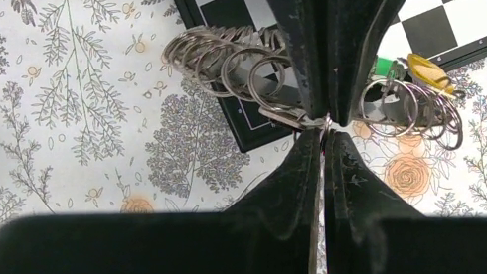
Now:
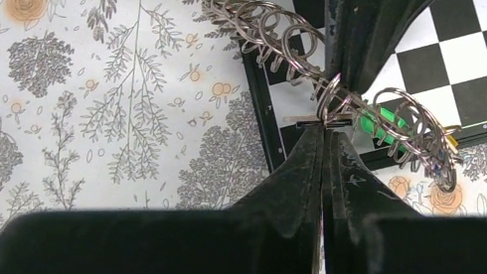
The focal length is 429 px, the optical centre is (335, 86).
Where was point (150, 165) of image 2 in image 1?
[114, 142]
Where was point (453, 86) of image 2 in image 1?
[404, 23]
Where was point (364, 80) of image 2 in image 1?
moved
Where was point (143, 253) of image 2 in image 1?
on the gripper
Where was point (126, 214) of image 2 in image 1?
on the gripper
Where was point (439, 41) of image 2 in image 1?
out of view
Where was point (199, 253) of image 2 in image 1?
on the gripper
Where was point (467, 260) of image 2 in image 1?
on the gripper
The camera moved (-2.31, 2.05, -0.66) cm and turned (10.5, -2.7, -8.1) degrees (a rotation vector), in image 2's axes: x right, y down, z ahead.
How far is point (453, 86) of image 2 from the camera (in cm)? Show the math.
In image 1: (404, 23)
Lens distortion: small
With the camera's turn undone = (404, 23) rotated by (-10.5, 2.7, 8.1) degrees = (427, 113)
Parallax in y = 113 − 86 = 27 px
Pixels from centre = 113 − 86 = 27 px
Depth = (focal length × move down − pixels from centre × move ahead) ÷ parallax = (429 × 2.05 − 27 × (-0.66)) ÷ 27 = (879.45 − (-17.82)) ÷ 27 = 897.27 ÷ 27 = 33.2 cm
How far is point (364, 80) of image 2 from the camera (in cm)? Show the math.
In image 1: it moved, so can't triangulate
Estimated depth ≈ 13.1 cm
